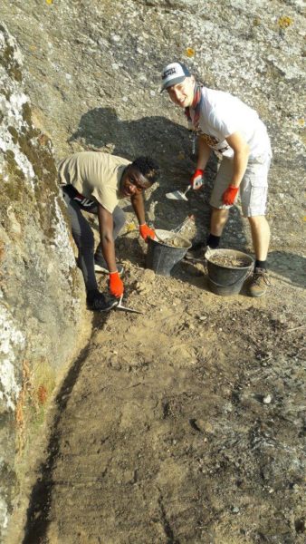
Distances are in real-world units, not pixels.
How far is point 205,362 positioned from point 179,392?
1.42ft

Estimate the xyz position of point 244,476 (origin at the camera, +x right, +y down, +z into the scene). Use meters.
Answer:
(0.50, 1.12, 2.56)

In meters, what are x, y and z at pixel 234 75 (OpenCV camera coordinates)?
(0.74, -1.78, 4.25)

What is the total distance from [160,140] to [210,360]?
219 cm

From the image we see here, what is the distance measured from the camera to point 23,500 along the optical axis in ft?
8.00

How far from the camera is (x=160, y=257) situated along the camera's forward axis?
4.36m

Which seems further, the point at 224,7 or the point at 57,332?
the point at 224,7

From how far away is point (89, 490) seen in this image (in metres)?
2.47

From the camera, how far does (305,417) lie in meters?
2.94

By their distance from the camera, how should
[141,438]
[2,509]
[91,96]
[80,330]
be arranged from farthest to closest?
1. [91,96]
2. [80,330]
3. [141,438]
4. [2,509]

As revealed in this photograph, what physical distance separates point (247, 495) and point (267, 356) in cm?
129

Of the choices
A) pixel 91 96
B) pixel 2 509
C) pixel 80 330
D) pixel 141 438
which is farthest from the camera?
pixel 91 96

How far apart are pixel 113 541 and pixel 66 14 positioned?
13.2 ft

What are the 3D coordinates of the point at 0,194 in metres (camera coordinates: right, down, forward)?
(-0.94, -0.48, 2.87)

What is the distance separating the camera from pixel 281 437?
2789 millimetres

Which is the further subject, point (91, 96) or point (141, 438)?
point (91, 96)

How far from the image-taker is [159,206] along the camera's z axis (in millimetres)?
4762

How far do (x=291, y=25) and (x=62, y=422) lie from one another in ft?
12.2

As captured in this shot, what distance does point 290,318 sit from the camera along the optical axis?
4.18 meters

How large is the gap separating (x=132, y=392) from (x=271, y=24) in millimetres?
3311

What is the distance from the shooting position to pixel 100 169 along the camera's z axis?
3.81 m

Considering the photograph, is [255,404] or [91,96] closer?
[255,404]

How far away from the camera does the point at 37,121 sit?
4.10 meters
